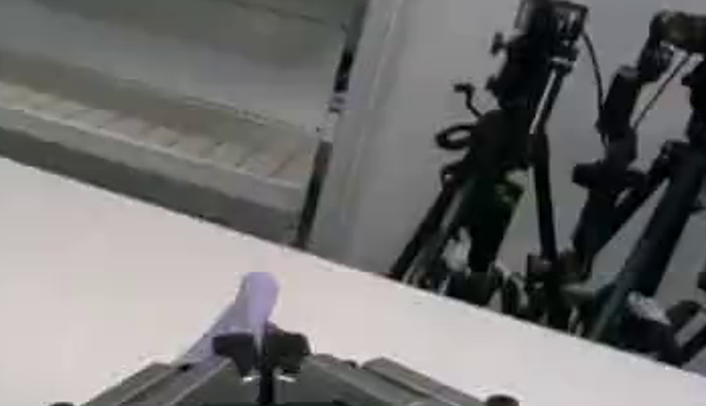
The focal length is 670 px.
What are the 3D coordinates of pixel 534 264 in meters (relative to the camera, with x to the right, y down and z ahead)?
(0.267, 0.093, 1.069)

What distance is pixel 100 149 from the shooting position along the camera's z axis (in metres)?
0.976

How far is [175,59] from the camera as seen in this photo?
130.9 centimetres

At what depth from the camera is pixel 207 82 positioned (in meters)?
1.314

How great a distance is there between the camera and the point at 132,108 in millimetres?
1161

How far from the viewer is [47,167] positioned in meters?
1.356

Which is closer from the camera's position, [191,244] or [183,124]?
[191,244]

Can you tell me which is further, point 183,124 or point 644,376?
point 183,124

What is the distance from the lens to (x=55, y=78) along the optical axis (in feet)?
3.998

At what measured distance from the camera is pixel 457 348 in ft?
1.599

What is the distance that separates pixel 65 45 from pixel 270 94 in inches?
17.82

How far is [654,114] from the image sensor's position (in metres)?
1.306

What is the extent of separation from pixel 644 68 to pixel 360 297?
0.656m

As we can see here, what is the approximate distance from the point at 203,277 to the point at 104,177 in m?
0.959

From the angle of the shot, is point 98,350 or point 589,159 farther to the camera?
point 589,159

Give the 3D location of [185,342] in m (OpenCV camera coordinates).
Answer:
(-0.101, 0.084, 0.394)

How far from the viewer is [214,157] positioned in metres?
1.028

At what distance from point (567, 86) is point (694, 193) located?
0.403 metres

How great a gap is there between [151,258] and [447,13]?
1039 millimetres

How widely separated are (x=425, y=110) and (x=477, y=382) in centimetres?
100.3

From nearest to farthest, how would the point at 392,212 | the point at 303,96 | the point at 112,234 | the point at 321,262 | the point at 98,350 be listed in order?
1. the point at 98,350
2. the point at 112,234
3. the point at 321,262
4. the point at 303,96
5. the point at 392,212

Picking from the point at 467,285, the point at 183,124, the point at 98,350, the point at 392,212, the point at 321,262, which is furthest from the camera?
the point at 392,212

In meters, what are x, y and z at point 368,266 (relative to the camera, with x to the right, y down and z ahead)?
(0.027, 0.135, 1.444)
